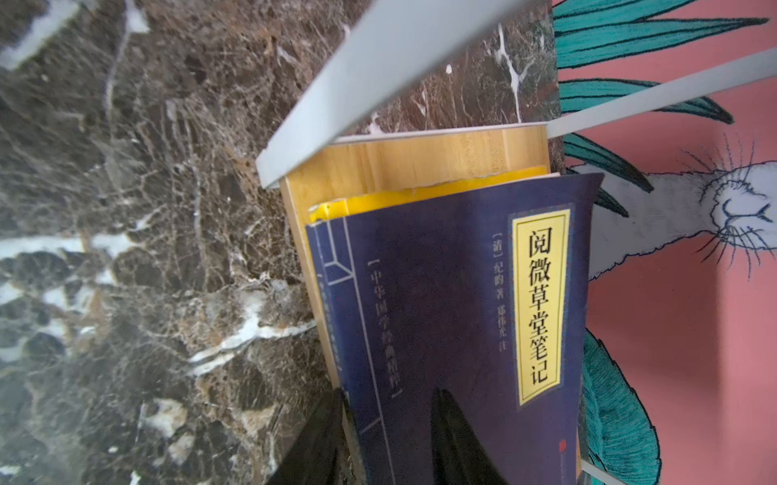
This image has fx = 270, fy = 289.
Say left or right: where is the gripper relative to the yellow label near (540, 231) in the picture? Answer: left
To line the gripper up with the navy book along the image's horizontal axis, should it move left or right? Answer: right
